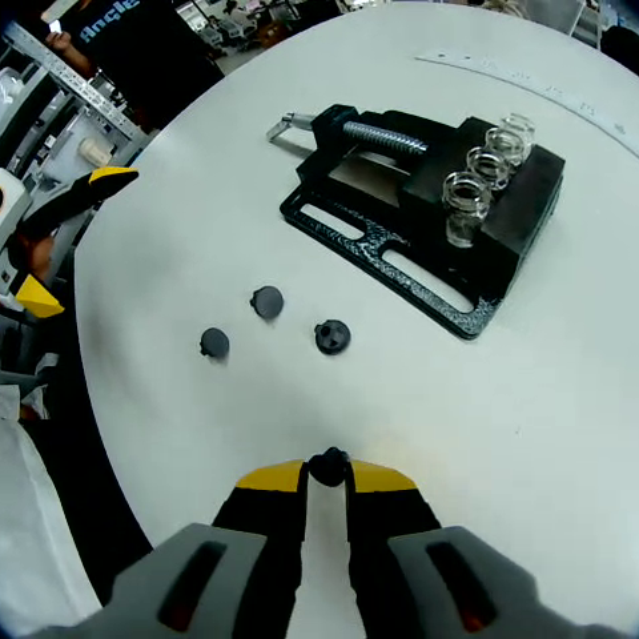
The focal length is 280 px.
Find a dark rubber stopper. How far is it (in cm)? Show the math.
Pixel: (330, 333)
Edges: (317, 344), (348, 329)
Span in the image = √((348 − 317)² + (344 − 329)²) = 34 px
Physical span ≈ 1.7 cm
Depth = focal length × physical span ÷ span in the image = 280 × 1.7 ÷ 34 = 14.0 cm
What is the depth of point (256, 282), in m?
0.181
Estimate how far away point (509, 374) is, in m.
0.114
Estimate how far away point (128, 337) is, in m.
0.224
